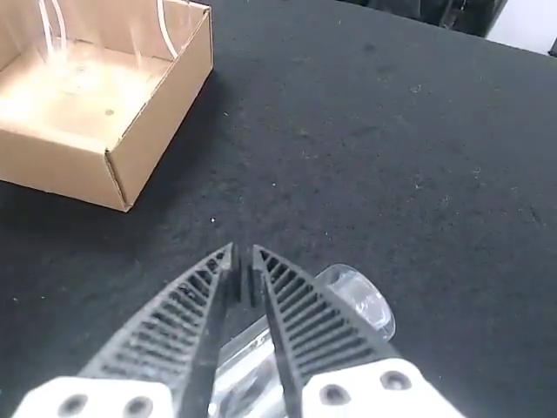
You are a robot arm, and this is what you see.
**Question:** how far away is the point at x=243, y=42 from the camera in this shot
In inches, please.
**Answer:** Roughly 13.6 inches.

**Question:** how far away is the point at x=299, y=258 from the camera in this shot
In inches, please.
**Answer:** Roughly 8.8 inches.

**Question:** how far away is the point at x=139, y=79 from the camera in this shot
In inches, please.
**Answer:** Roughly 11.6 inches.

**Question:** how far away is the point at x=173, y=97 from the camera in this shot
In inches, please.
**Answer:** Roughly 9.9 inches.

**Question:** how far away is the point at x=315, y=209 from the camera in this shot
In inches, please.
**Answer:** Roughly 9.7 inches.

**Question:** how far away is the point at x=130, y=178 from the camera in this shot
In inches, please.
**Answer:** Roughly 8.7 inches.

